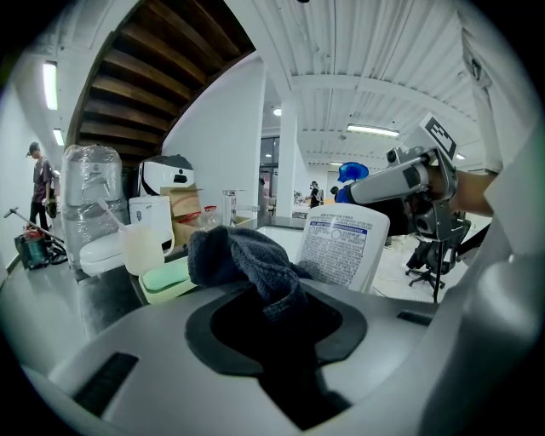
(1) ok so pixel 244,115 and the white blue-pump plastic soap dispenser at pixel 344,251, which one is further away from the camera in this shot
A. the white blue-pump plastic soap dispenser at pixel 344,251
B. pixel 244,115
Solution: B
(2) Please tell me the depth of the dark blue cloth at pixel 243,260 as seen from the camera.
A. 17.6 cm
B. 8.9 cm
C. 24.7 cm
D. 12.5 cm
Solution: B
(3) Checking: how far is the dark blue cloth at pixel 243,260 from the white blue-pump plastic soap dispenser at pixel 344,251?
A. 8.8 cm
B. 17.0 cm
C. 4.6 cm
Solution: A
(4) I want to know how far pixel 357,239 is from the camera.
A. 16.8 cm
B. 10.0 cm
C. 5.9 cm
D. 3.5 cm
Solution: B
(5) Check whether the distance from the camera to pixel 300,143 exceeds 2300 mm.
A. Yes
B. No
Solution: A
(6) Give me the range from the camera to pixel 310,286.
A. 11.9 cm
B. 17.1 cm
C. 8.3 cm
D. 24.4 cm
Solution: C
